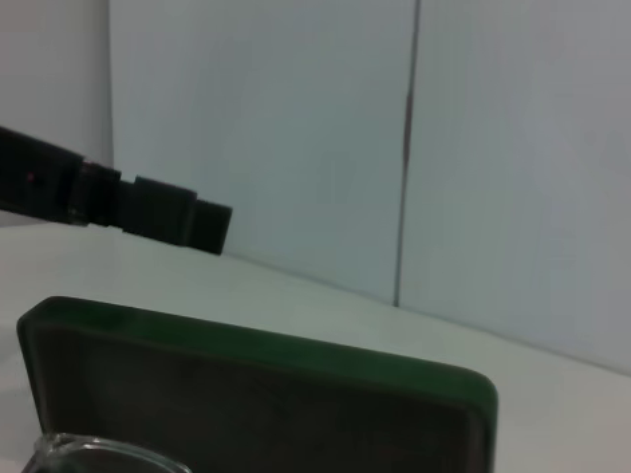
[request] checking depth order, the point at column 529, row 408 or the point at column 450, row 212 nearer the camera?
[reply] the point at column 529, row 408
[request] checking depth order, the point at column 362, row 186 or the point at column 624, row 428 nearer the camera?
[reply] the point at column 624, row 428
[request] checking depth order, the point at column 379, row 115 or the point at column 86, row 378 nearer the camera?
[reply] the point at column 86, row 378
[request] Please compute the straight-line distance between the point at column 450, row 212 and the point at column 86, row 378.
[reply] 0.343 m
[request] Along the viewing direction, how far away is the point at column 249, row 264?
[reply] 0.715 m
